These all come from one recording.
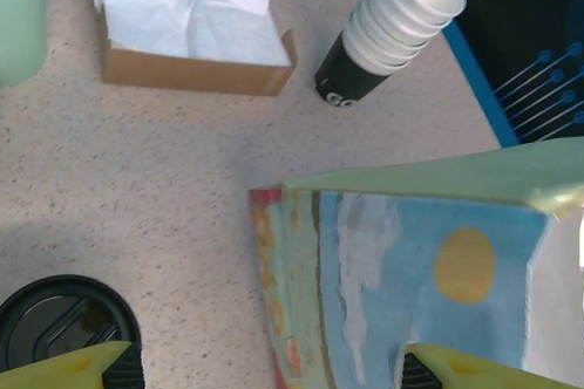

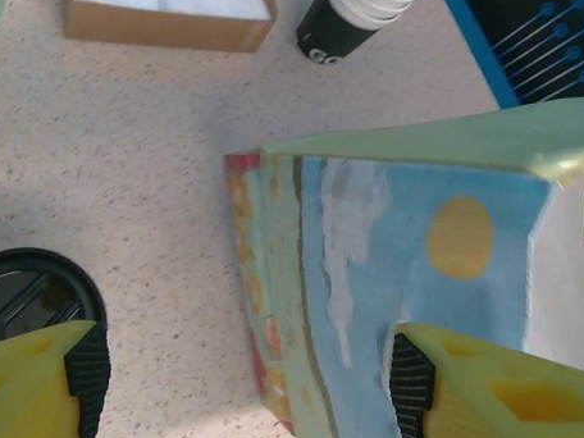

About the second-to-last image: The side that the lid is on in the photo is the left.
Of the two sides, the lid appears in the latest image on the left.
